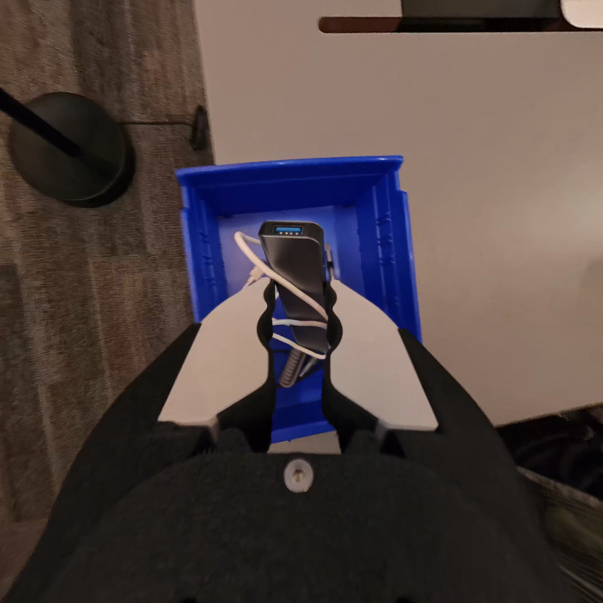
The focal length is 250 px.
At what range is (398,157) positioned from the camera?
0.243 metres

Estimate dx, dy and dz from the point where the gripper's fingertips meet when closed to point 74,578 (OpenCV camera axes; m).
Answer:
(-0.033, 0.051, -0.106)

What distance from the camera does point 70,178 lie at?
89.8cm

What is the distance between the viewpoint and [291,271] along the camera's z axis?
5.18 inches

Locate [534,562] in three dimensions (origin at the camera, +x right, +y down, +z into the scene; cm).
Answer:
(3.9, 4.4, 4.3)

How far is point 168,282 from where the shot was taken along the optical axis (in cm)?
102.5

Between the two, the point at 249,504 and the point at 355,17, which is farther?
the point at 355,17

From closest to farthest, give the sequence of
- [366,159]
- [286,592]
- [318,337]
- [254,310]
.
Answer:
1. [286,592]
2. [254,310]
3. [318,337]
4. [366,159]

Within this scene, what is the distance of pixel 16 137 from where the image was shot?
867 millimetres

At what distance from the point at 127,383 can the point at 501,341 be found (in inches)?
47.98

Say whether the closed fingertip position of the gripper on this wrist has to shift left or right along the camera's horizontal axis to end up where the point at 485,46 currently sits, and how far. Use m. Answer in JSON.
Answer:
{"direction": "right", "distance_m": 0.262}

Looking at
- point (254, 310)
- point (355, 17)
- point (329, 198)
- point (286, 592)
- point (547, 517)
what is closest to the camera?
point (286, 592)

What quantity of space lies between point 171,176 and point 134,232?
0.268 m

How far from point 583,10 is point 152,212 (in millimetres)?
1192

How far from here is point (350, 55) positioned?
335 millimetres

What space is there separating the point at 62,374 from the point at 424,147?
1.367 metres

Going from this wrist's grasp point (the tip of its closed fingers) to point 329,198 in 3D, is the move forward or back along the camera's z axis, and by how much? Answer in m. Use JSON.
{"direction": "forward", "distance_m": 0.169}

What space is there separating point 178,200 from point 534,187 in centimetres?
108.2

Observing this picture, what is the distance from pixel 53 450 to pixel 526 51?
172.6cm

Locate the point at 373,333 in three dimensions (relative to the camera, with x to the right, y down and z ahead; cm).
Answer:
(2.6, 1.1, 9.1)

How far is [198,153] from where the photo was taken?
1018 millimetres

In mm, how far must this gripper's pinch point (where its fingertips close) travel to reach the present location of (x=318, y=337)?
60

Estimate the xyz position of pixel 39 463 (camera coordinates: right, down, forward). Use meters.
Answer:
(-1.024, 0.633, 0.988)

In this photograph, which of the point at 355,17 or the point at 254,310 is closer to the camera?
the point at 254,310

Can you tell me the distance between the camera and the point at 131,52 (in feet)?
3.177

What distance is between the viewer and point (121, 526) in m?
0.042

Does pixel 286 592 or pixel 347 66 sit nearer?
pixel 286 592
